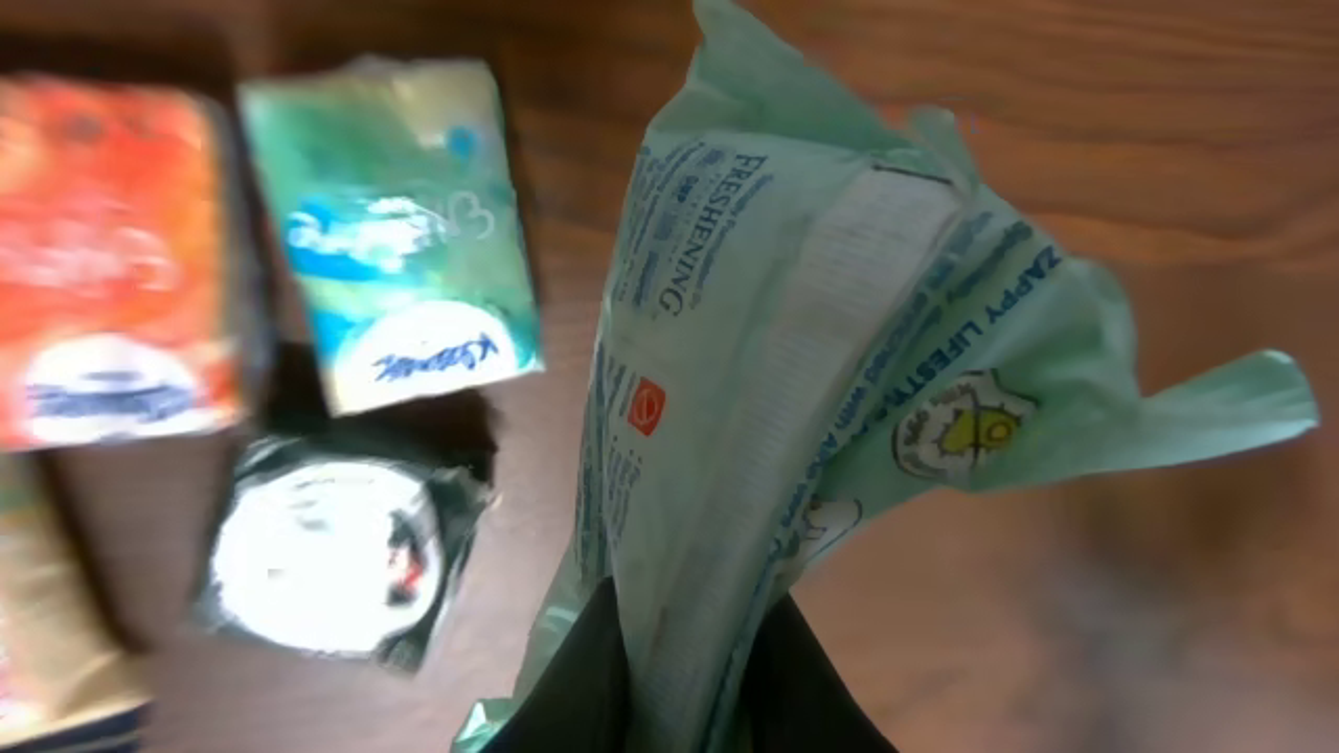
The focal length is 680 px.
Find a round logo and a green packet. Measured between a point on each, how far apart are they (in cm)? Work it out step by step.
Round logo: pixel (965, 425), depth ≈ 8.0 cm
Green packet: pixel (379, 147), depth ≈ 13.9 cm
Offset across the image ≈ 10.9 cm
Depth offset = 13.9 − 8.0 = 5.9 cm
Total distance = √(offset across the image² + depth offset²) = √(10.9² + 5.9²) = 12.4 cm
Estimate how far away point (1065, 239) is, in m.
0.244
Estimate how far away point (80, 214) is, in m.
0.132
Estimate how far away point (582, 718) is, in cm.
6.4
